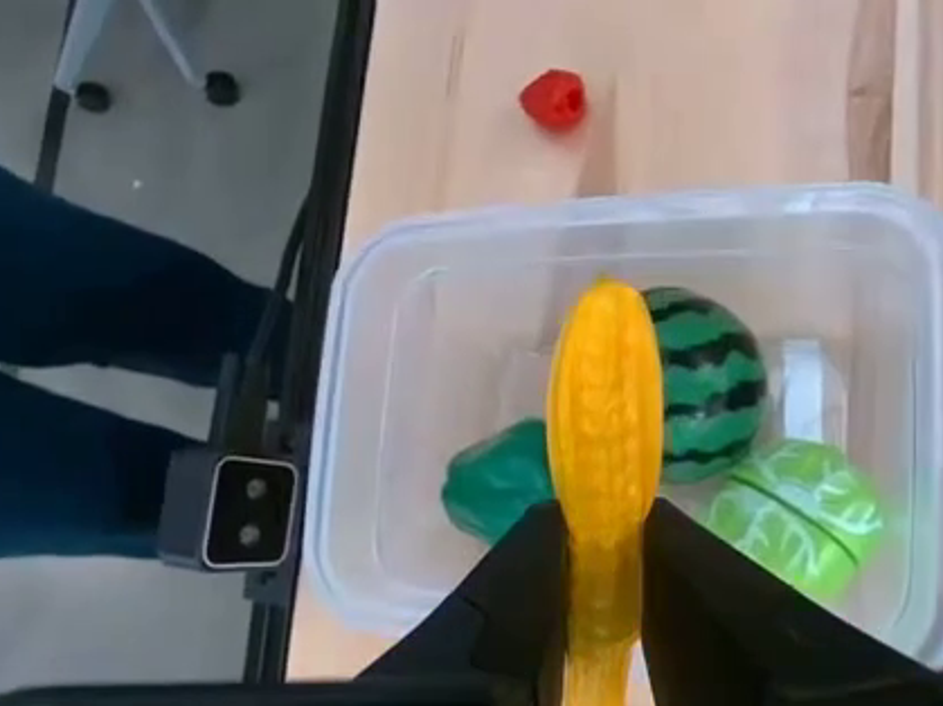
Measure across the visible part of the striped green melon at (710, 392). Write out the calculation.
Physical size ≈ 5.2 cm
Edges: (701, 297), (719, 474)
Apparent size = √((719 − 701)² + (474 − 297)²) = 178 px
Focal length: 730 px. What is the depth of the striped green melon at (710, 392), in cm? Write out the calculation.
Depth = focal length × physical size ÷ apparent size = 730 × 5.2 ÷ 178 = 21.3 cm
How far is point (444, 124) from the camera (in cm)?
32.0
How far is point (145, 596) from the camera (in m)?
1.32
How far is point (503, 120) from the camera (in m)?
0.31
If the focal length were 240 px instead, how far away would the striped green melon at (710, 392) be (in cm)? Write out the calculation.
Depth = focal length × physical size ÷ apparent size = 240 × 5.2 ÷ 178 = 7.0 cm
